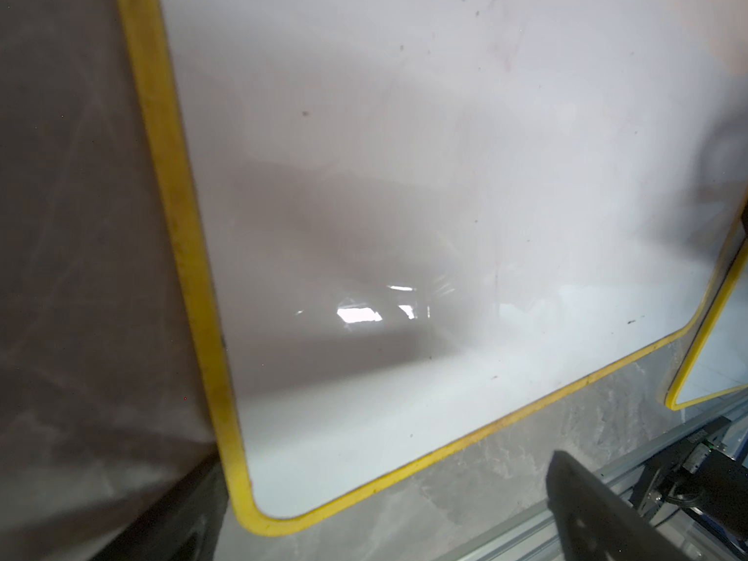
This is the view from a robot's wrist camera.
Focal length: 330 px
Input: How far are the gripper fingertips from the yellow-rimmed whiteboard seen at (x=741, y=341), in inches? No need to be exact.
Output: 15
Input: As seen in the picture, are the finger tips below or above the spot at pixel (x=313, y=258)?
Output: below
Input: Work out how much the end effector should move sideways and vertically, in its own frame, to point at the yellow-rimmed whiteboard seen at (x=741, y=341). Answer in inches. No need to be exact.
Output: right by 13 and down by 4
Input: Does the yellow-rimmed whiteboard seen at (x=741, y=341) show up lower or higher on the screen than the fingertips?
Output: higher
